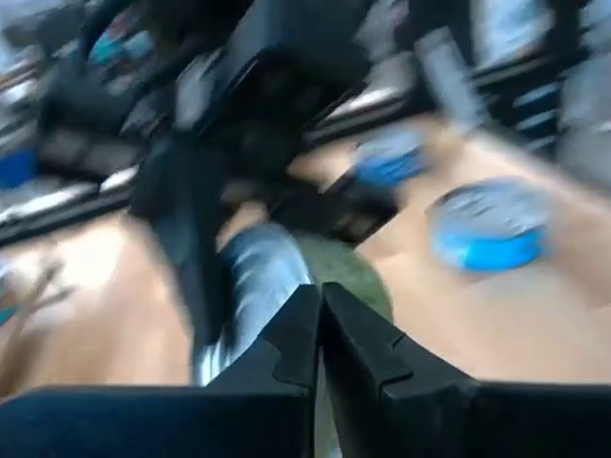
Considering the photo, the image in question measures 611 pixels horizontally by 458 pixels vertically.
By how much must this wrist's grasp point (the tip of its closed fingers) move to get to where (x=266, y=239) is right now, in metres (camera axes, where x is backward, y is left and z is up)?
(-0.033, 0.018, 0.016)

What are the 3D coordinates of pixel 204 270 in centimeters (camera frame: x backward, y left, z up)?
(-15.0, 3.7, -1.5)

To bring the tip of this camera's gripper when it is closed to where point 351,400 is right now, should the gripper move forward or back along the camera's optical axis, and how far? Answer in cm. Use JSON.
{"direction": "back", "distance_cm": 3.6}

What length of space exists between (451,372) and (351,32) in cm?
14.6

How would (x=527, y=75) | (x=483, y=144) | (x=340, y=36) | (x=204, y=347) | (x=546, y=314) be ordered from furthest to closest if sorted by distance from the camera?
1. (x=527, y=75)
2. (x=483, y=144)
3. (x=546, y=314)
4. (x=340, y=36)
5. (x=204, y=347)

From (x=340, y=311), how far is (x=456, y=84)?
0.56 meters

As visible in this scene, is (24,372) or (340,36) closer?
(340,36)

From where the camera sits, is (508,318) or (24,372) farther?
(24,372)

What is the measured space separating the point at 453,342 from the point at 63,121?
26.0 cm

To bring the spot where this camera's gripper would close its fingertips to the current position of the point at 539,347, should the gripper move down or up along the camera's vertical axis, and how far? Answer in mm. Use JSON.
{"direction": "down", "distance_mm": 54}

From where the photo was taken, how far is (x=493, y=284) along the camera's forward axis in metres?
0.32

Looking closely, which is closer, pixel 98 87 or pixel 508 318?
pixel 98 87

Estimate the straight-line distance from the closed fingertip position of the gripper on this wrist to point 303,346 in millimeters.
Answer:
40

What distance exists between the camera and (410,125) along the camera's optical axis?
0.63 m

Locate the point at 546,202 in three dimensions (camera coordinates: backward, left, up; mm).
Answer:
(-386, -219, 24)

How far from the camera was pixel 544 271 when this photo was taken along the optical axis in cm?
31.5

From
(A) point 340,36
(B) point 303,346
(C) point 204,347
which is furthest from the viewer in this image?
(A) point 340,36

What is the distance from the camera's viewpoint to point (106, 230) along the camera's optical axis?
0.57 meters

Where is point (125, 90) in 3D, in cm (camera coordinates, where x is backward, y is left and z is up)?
(-17.0, 7.6, 5.8)

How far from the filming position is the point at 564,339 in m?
0.26

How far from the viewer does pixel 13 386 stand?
0.34m

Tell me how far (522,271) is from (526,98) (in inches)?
17.96

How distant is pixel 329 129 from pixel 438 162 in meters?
0.20

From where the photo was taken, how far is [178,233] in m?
0.16

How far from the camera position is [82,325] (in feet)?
1.29

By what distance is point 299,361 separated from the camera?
64 mm

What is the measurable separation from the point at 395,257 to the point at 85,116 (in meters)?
0.28
